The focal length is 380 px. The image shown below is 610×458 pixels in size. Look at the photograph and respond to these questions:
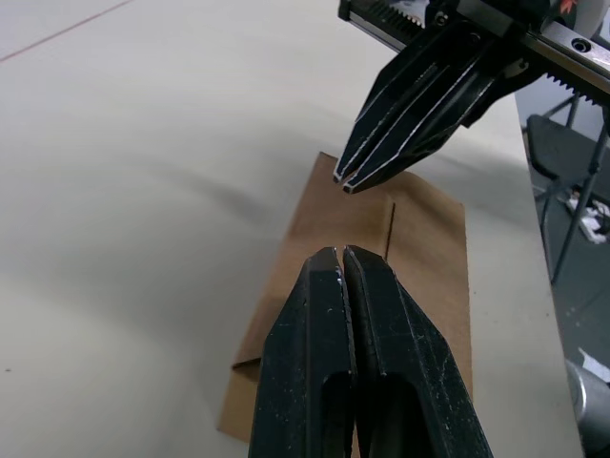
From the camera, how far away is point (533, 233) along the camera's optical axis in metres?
0.285

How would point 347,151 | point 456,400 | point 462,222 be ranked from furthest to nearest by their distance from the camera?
point 462,222 → point 347,151 → point 456,400

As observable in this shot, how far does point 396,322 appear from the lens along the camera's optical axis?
2.51 inches

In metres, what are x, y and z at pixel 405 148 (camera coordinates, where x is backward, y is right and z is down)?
(-0.112, 0.030, -0.024)

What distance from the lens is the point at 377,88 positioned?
12.1 cm

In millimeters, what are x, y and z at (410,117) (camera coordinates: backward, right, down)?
(-115, 32, -34)

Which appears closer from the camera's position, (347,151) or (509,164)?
(347,151)

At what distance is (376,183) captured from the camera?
0.376ft

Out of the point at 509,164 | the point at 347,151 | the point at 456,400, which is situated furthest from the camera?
the point at 509,164

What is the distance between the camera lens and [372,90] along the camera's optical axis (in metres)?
0.121

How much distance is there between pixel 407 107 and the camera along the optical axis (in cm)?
11.7

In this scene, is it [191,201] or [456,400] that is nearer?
[456,400]

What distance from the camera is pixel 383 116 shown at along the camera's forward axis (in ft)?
0.376

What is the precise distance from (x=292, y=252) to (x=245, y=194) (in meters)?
0.106

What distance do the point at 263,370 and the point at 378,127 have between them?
80mm

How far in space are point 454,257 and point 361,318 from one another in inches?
3.50

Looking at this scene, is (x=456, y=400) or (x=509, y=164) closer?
(x=456, y=400)

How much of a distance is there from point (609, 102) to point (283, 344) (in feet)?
0.452

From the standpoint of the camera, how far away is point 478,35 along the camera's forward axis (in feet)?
0.418

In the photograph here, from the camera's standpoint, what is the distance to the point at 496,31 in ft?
0.411

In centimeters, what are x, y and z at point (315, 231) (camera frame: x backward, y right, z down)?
(-12.5, 0.4, 0.1)

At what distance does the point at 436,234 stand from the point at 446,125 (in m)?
0.044

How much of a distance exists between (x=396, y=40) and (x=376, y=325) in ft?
0.459
